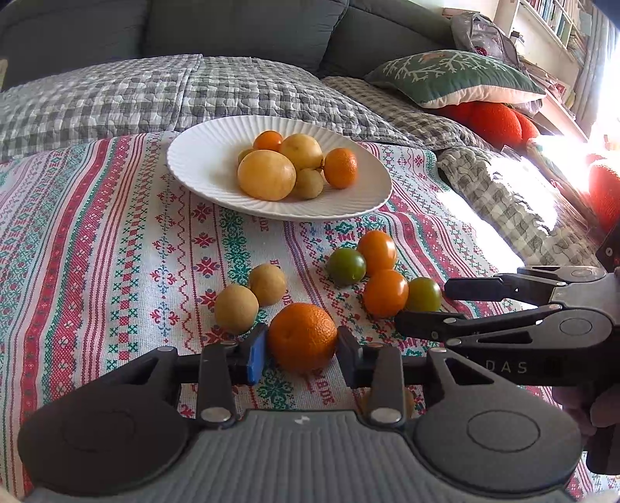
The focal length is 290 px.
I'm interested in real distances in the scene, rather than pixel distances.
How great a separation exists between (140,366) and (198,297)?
97 mm

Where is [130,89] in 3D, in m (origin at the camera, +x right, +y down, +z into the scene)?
(-0.240, -0.246, 0.296)

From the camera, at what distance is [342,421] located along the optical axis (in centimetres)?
6.0

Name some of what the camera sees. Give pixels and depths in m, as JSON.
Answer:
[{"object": "mandarin", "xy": [302, 336], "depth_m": 0.132}, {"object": "white plate", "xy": [194, 163], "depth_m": 0.233}, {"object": "striped cloth", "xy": [97, 252], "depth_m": 0.168}]

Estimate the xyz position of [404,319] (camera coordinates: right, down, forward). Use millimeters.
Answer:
(64, 34, 171)

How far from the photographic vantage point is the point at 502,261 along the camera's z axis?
274 mm

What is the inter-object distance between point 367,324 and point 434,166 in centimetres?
32.9

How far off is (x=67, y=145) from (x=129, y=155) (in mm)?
122

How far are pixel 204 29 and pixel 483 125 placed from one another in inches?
30.35

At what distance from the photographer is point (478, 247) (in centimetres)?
28.3

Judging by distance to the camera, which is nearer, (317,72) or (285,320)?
(285,320)

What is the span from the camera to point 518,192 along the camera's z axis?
323 millimetres

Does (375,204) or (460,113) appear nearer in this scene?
(375,204)

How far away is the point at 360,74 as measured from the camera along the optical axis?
2.460 ft

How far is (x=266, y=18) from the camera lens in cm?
59.3

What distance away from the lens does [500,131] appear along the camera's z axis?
0.480m

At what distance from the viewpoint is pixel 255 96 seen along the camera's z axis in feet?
1.175

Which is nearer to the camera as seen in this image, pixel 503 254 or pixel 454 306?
pixel 454 306
